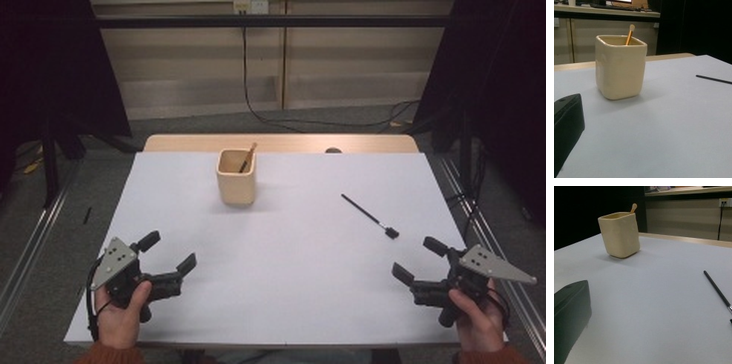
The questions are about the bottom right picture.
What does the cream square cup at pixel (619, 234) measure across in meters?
0.098

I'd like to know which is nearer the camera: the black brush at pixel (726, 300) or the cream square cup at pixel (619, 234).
black brush

